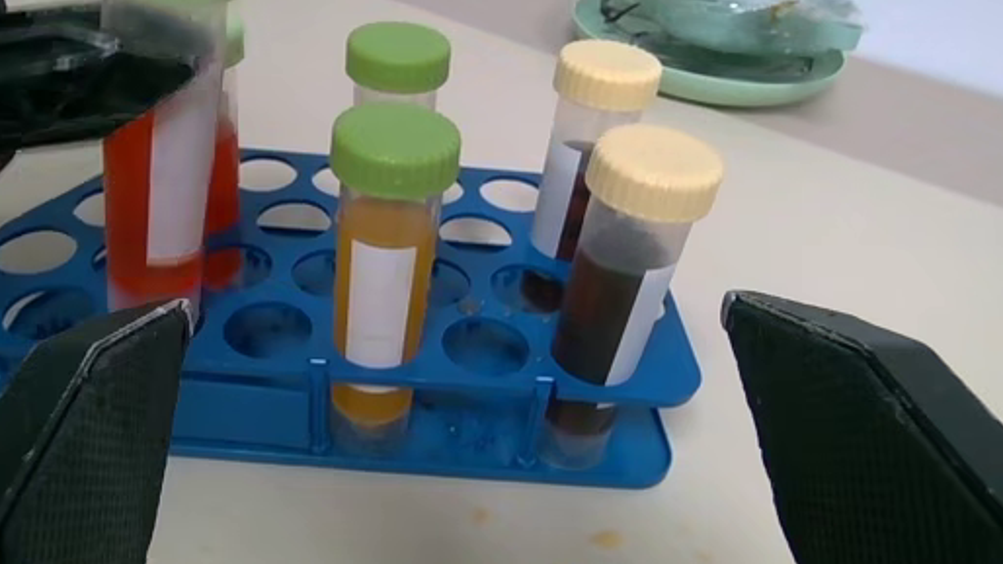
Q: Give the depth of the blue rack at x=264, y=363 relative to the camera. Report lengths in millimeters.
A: Around 227mm.
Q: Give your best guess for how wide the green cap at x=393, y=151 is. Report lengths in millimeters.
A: About 32mm across.
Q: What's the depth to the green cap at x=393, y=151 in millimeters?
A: Approximately 189mm.
